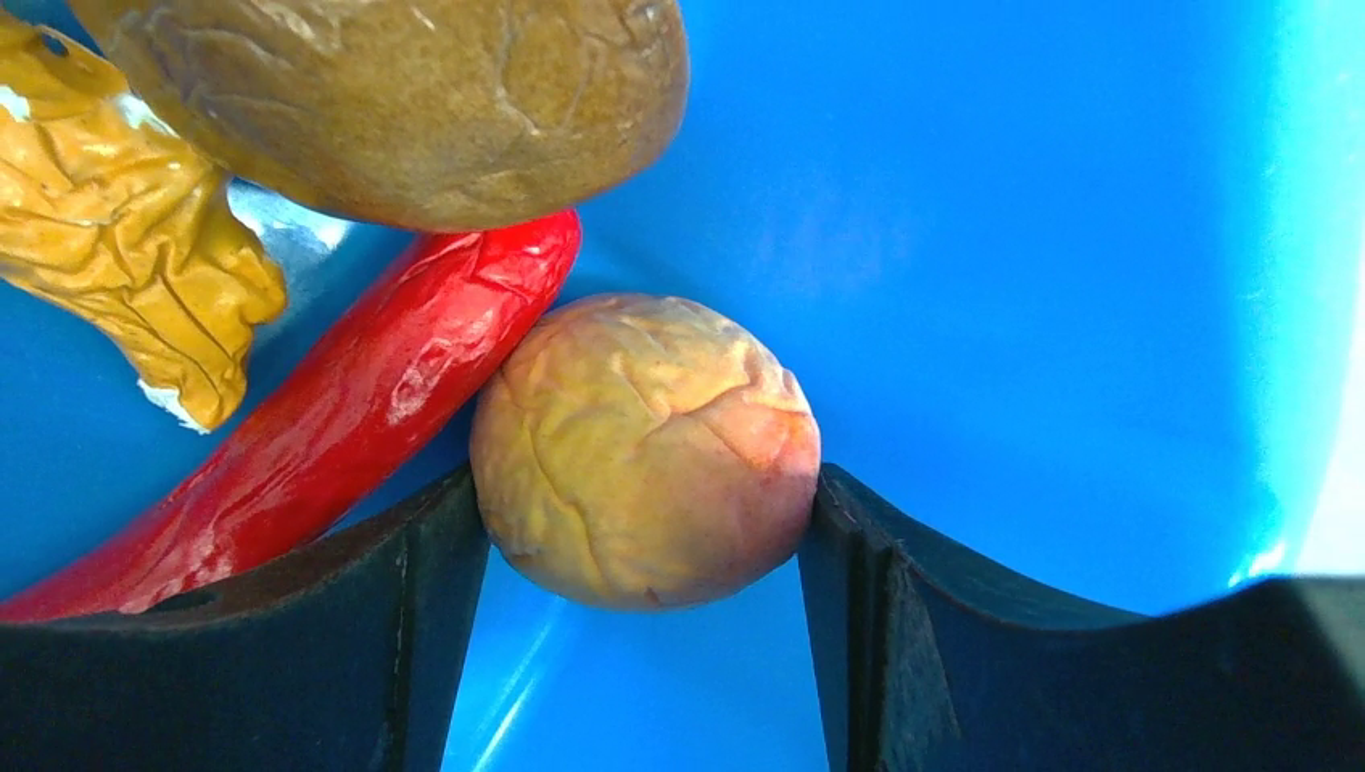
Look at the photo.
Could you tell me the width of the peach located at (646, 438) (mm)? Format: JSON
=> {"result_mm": 62}
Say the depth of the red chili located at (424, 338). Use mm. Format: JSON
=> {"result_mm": 108}
